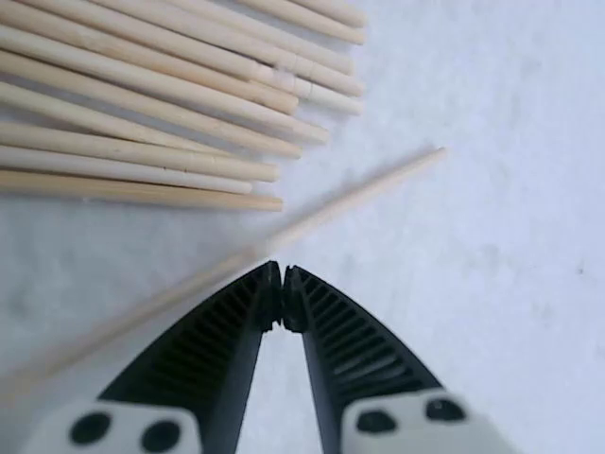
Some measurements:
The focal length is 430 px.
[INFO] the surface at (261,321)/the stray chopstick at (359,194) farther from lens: The stray chopstick at (359,194).
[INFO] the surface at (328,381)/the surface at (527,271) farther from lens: The surface at (527,271).
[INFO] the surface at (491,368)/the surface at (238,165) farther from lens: The surface at (491,368).
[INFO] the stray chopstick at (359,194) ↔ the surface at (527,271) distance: 10.1 cm.
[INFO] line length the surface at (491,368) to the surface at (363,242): 9.2 cm.
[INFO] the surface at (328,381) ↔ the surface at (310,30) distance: 14.6 cm.
